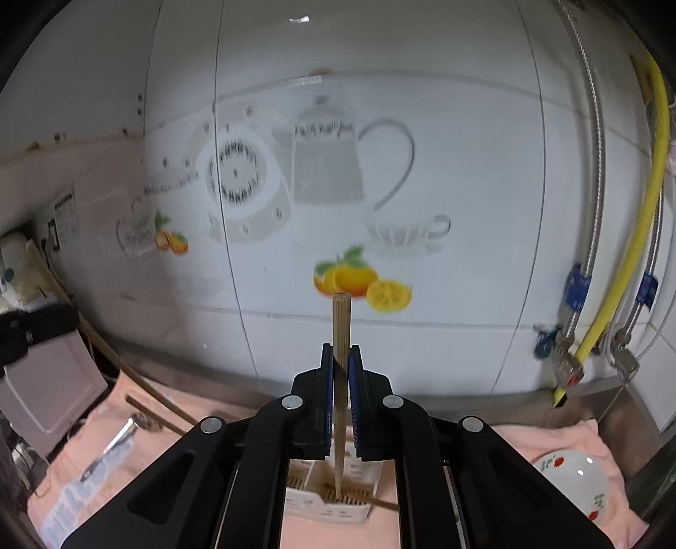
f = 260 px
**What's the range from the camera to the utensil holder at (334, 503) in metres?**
0.189 metres

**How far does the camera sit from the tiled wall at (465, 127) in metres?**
0.176 metres

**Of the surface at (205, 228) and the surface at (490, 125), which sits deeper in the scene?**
the surface at (205, 228)

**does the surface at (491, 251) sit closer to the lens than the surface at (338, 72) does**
no

